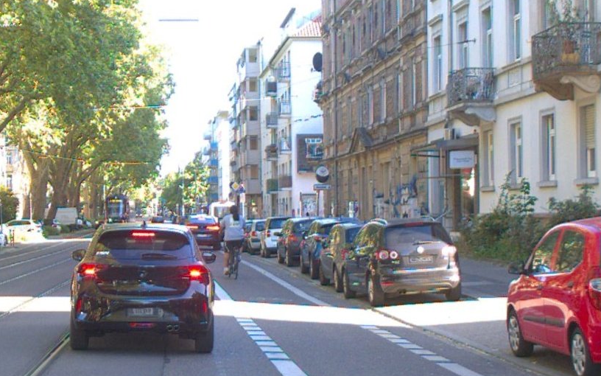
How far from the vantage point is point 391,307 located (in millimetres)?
22057

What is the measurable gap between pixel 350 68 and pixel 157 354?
5170cm

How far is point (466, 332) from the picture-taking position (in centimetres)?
1708

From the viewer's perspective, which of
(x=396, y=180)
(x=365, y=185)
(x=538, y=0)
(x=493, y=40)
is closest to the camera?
(x=538, y=0)

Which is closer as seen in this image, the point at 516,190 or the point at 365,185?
the point at 516,190

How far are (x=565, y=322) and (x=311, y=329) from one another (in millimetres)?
5297

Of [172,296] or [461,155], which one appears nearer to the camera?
[172,296]

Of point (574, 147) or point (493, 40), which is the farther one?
point (493, 40)

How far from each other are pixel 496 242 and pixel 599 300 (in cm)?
2328

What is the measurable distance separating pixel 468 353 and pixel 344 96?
52.4 metres

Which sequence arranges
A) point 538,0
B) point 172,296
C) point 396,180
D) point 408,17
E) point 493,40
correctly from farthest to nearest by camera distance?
point 396,180
point 408,17
point 493,40
point 538,0
point 172,296

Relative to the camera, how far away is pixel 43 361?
12584mm

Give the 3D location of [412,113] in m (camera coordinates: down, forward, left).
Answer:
(-2.87, 48.86, -4.46)

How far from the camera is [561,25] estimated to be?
29.1m

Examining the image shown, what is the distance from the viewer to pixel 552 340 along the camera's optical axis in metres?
13.1

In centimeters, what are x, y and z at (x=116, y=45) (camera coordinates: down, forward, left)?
(-744, 6449, 1005)

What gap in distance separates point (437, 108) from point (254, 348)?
31.1 metres

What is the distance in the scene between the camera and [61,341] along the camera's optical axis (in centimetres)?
1460

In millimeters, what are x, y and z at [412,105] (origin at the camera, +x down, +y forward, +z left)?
(-3212, 49245, -4534)

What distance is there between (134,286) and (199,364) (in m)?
1.17

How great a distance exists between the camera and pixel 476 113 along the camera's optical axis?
124 feet

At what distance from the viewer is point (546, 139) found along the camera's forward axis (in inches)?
1317

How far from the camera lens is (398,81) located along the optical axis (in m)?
52.9
